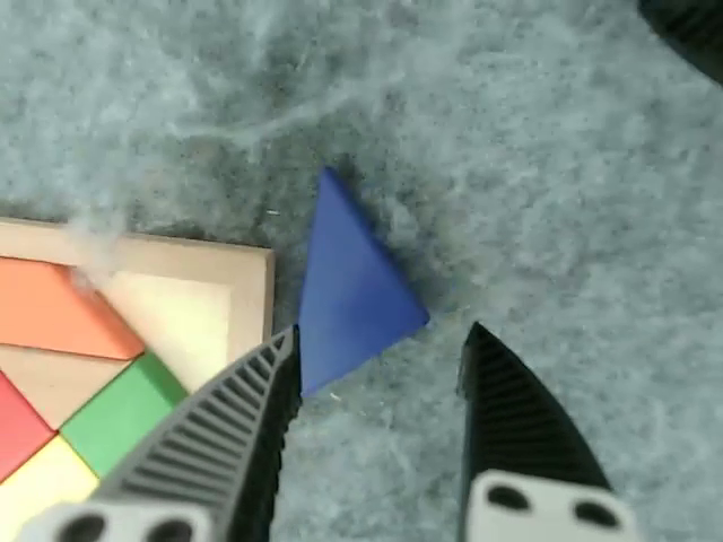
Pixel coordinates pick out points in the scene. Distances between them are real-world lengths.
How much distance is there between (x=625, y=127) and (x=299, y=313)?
0.098m

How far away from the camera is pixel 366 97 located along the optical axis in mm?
134

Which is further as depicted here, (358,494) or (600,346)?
(358,494)

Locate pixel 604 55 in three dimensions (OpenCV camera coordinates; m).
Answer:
(0.059, -0.053, 0.123)

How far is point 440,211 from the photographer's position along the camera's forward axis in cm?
13.8

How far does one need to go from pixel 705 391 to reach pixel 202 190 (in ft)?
0.492

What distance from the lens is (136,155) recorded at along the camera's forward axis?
5.72 inches

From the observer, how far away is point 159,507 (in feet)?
0.245

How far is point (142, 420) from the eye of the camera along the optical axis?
157 millimetres

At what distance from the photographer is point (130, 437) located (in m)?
0.160

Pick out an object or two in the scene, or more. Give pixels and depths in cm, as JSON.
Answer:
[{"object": "blue triangle", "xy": [351, 283], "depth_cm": 14.2}, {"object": "tray", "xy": [252, 297], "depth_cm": 14.5}]

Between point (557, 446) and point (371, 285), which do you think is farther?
point (371, 285)

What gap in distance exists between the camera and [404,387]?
15.2cm

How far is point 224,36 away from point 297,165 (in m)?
0.038

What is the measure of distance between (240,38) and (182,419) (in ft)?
0.318

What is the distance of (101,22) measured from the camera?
0.449 feet

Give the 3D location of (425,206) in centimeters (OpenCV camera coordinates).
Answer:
(1.8, -1.9, 13.9)

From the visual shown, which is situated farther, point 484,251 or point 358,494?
point 358,494
